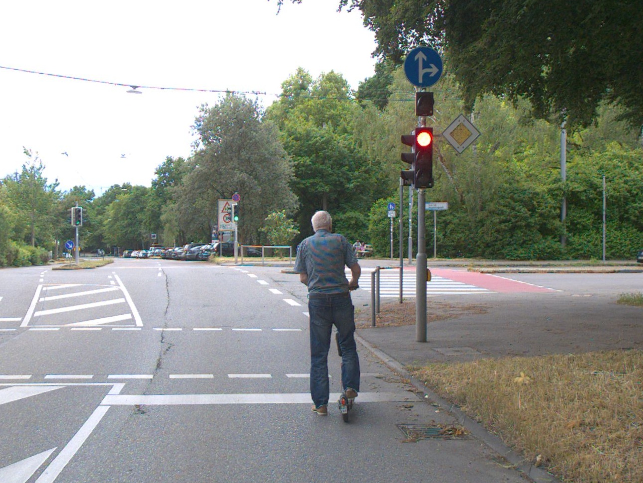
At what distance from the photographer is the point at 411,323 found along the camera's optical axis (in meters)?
15.0

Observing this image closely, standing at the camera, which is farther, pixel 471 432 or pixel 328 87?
pixel 328 87

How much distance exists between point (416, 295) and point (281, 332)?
9.36 m

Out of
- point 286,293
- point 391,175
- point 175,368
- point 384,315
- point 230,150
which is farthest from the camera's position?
point 391,175

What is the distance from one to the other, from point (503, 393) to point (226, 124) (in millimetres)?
46125

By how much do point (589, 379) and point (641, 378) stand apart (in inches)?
17.4

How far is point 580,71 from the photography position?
16003mm

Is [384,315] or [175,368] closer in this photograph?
[175,368]

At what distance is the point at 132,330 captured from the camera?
1365 cm

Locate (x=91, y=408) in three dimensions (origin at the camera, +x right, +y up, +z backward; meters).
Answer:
(-2.16, -1.49, -7.44)

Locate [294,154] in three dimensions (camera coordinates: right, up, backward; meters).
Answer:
(-2.09, 6.40, -62.32)

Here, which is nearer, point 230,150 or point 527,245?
point 527,245

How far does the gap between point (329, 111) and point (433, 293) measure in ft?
167

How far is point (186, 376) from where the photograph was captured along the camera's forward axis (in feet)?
30.4

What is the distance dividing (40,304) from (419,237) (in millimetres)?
28549

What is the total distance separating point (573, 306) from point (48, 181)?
51893mm

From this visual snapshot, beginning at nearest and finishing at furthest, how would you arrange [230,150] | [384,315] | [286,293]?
[384,315], [286,293], [230,150]

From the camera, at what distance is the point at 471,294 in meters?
23.0

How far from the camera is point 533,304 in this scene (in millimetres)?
18436

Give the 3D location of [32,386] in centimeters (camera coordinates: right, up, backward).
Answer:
(-309, -148, -844)

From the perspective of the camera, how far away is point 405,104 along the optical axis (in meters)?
44.3

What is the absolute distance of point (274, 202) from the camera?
51.9 meters

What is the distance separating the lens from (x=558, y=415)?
6.21m
